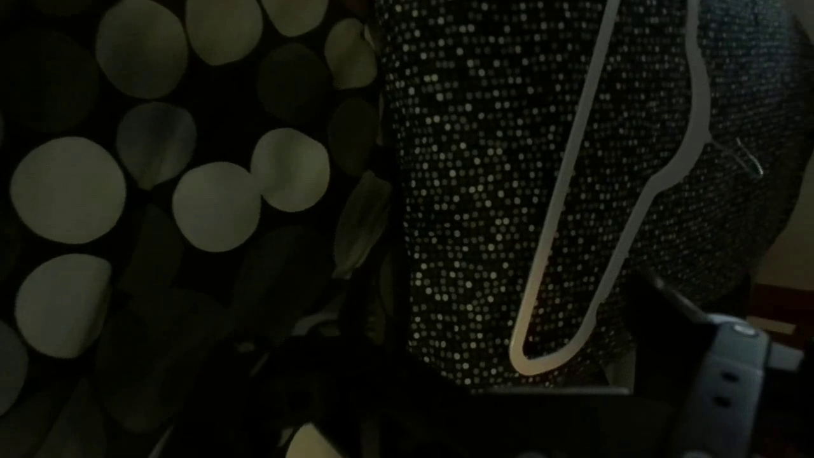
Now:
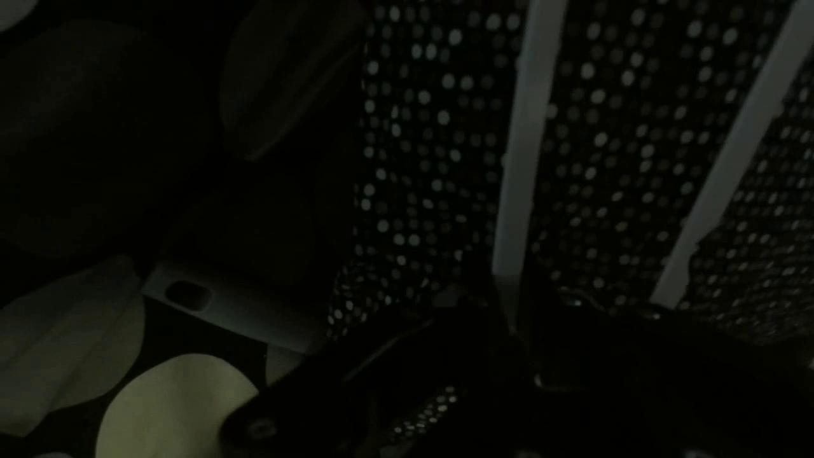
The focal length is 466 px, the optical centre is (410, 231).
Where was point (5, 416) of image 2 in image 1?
out of view
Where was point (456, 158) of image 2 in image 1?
[463, 248]
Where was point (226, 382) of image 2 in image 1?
hidden
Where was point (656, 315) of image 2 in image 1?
on the gripper
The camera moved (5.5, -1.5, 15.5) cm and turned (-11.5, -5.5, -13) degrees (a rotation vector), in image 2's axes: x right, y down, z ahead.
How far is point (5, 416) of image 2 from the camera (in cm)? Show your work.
Same point in image 1: out of view, so can't triangulate
Estimated depth ≈ 19.0 cm
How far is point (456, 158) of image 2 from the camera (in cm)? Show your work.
Same point in image 1: (463, 248)
Lens distortion: small
Corrected for the turn = (463, 248) rotated by (11.5, 5.5, 13) degrees = (515, 171)
Parallax in x = 515 - 456 = 59 px
Pixels from centre = 515 - 410 = 105 px
Depth = (focal length × move right - pixels from centre × move ahead) / parallax = (466 × 5.5 - 105 × 15.5) / 59 = (2563 - 1627.5) / 59 = 935.5 / 59 = 15.9 cm
